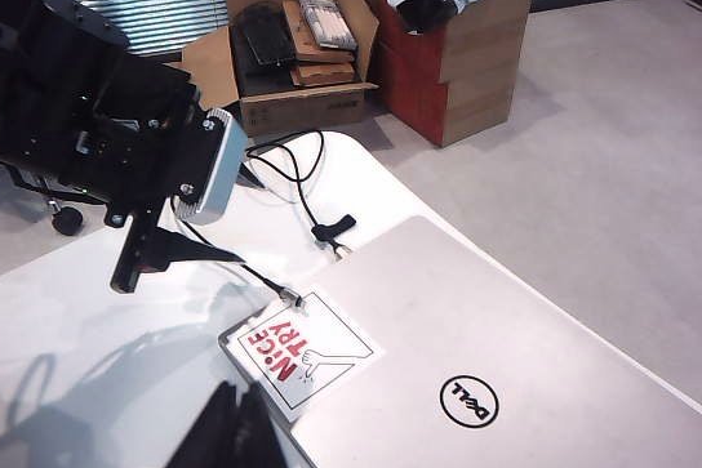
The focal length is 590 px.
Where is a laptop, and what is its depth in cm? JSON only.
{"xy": [467, 387], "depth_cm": 42.3}
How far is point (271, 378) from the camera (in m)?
0.440
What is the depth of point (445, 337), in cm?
45.7
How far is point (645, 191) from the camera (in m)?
1.603
